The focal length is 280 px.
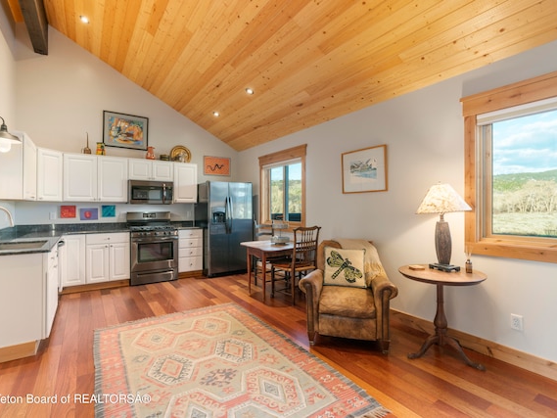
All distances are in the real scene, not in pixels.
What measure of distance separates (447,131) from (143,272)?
4.68m

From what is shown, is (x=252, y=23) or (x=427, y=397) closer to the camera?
(x=427, y=397)

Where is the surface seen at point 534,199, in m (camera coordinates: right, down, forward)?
(2.09, -0.08, 2.35)

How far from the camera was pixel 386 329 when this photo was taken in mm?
2417

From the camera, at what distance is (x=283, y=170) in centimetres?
510

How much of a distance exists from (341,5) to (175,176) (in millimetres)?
3850

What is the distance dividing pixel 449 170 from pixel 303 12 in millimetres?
2035

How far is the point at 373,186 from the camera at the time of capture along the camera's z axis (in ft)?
11.2

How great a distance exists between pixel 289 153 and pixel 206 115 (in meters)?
1.80

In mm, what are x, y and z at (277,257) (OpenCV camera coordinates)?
(-23, 740, 4178)

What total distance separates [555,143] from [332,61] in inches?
80.9

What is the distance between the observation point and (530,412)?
177cm

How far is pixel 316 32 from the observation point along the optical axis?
2.74 meters

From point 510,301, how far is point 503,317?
0.16 metres

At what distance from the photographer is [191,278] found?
501 cm

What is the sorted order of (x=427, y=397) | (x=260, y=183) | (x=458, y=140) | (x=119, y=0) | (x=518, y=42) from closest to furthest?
(x=427, y=397)
(x=518, y=42)
(x=458, y=140)
(x=119, y=0)
(x=260, y=183)

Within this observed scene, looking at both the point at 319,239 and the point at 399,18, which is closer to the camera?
the point at 399,18

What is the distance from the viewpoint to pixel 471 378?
2116 mm

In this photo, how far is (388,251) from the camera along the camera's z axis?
3241mm

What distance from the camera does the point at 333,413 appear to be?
171cm

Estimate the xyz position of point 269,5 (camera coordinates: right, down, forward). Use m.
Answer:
(-0.09, -1.93, 2.62)

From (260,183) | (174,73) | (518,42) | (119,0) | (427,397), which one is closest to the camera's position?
(427,397)

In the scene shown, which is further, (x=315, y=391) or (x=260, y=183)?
(x=260, y=183)
